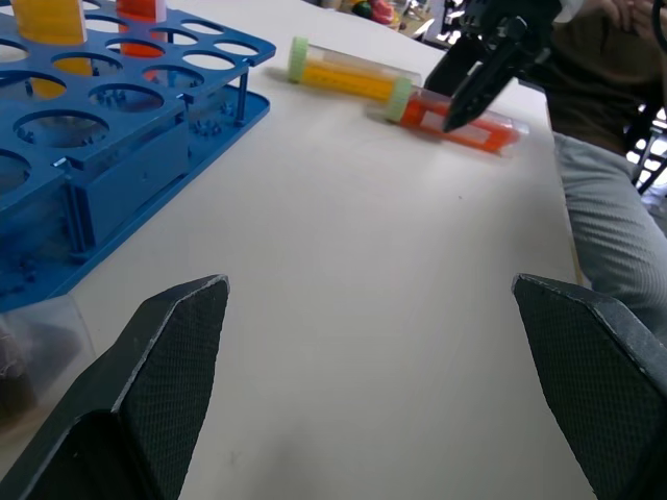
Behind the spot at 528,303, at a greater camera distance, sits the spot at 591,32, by 78.9cm.
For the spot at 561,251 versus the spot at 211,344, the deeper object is the spot at 561,251.
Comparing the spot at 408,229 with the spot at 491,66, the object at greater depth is the spot at 491,66.
